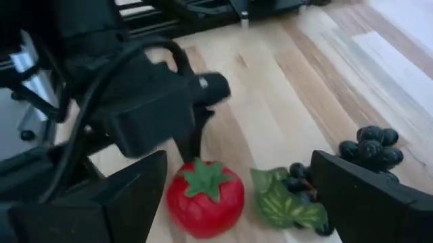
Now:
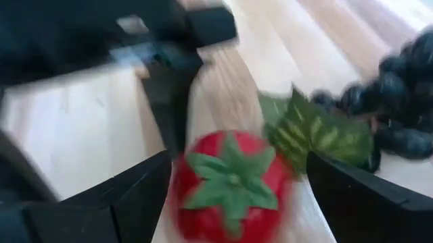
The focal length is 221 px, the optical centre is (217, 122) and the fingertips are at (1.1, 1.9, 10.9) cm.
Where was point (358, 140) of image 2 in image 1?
[320, 212]
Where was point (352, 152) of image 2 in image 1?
[314, 219]
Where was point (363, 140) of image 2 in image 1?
[321, 212]
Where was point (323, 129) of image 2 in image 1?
[293, 205]
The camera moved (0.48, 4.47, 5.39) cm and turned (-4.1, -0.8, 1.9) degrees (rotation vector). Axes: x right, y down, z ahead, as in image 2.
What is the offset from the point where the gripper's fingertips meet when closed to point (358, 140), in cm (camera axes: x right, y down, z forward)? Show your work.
Same point in image 1: (320, 212)
Lens distortion: small
Corrected for the turn = (320, 212) rotated by (4.1, 0.8, -1.9) degrees = (324, 191)
Shift in y = 191 - 140 = 51 px
Pixels from centre = 191 - 122 = 69 px
Depth = (focal length * move down - pixels from centre * move ahead) / shift = (221 * 4.47 - 69 * 5.39) / 51 = (987.87 - 371.91) / 51 = 615.96 / 51 = 12.1 cm
Right of the camera = (x - centre x) * depth / focal length = (358 - 217) * 12.1 / 221 = 7.7 cm
Down from the camera = (y - centre y) * depth / focal length = (140 - 122) * 12.1 / 221 = 1.0 cm
Offset = (right, down, depth) - fingertips = (7.7, 1.0, 12.1) - (1.1, 1.9, 10.9) = (6.6, -0.9, 1.2) cm
Is that point where the fingertips would close? no
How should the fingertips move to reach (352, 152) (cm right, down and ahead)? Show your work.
Same point in image 1: (314, 219)
Lens distortion: small
Corrected for the turn = (314, 219) rotated by (4.1, 0.8, -1.9) degrees = (318, 198)
Shift in y = 198 - 152 = 46 px
Pixels from centre = 198 - 122 = 76 px
Depth = (focal length * move down - pixels from centre * move ahead) / shift = (221 * 4.47 - 76 * 5.39) / 46 = (987.87 - 409.64) / 46 = 578.23 / 46 = 12.6 cm
Right of the camera = (x - centre x) * depth / focal length = (352 - 217) * 12.6 / 221 = 7.7 cm
Down from the camera = (y - centre y) * depth / focal length = (152 - 122) * 12.6 / 221 = 1.7 cm
Offset = (right, down, depth) - fingertips = (7.7, 1.7, 12.6) - (1.1, 1.9, 10.9) = (6.6, -0.2, 1.7) cm
Is that point where the fingertips would close? no
